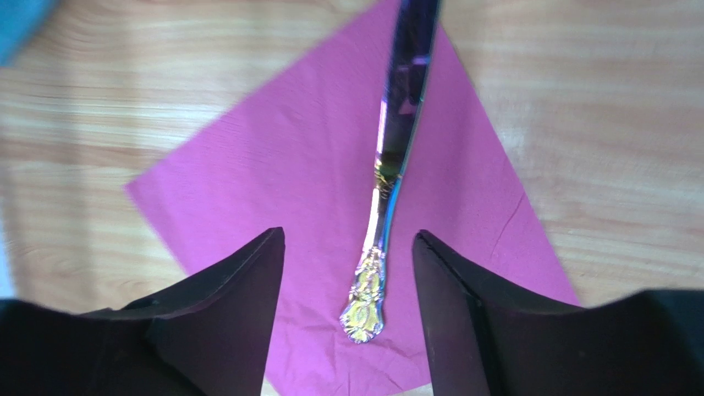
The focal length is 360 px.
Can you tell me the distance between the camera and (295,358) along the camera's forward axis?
239 millimetres

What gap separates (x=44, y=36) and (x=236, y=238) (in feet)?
0.528

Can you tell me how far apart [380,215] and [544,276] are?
0.093m

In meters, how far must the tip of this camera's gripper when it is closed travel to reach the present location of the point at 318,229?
0.059

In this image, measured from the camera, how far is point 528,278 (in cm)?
19.0

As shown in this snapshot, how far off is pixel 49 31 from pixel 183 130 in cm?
9.6

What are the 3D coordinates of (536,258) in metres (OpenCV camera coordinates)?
(0.100, 0.033, 0.186)

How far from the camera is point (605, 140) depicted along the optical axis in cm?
16.4

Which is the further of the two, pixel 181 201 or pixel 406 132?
pixel 181 201

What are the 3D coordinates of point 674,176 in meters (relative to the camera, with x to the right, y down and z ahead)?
(0.151, -0.010, 0.162)

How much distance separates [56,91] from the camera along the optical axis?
213 millimetres

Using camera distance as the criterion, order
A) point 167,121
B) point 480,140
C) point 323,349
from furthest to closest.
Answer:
1. point 323,349
2. point 167,121
3. point 480,140

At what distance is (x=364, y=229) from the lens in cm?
20.0

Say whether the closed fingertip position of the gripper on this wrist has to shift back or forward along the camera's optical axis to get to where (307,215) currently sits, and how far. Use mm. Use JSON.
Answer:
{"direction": "forward", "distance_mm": 55}

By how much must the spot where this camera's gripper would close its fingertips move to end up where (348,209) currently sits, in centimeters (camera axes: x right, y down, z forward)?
(0.1, -1.0, 4.9)

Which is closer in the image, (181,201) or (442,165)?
(442,165)

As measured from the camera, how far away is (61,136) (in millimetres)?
223

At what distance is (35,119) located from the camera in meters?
0.222

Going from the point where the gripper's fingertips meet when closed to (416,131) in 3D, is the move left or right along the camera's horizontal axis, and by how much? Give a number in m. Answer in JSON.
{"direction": "right", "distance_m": 0.035}

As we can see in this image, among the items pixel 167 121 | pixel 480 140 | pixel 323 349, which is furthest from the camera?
pixel 323 349

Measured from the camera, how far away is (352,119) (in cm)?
18.3

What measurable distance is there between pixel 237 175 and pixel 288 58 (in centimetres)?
7.2

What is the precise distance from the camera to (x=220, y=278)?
9.4cm

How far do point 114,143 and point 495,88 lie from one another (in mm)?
220

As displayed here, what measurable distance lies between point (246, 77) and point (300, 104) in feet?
0.107

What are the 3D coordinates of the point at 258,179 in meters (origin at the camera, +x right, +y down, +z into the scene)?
(-0.051, -0.010, 0.204)
